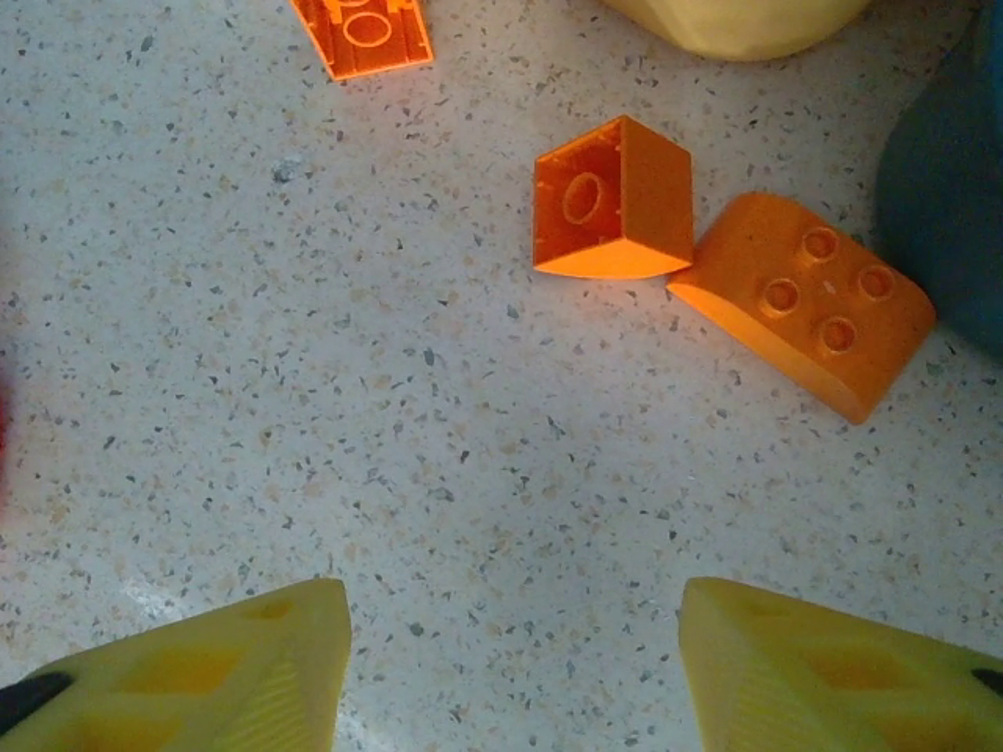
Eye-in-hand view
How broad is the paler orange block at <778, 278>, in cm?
I'd estimate 3.5 centimetres.

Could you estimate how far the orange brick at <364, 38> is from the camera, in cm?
17.2 centimetres, roughly.

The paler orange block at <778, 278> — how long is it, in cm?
It comes to about 5.9 centimetres.

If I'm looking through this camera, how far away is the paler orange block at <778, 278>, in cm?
The camera is 14.9 centimetres from the paler orange block at <778, 278>.

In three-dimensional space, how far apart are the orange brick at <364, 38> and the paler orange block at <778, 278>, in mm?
It comes to 130 millimetres.

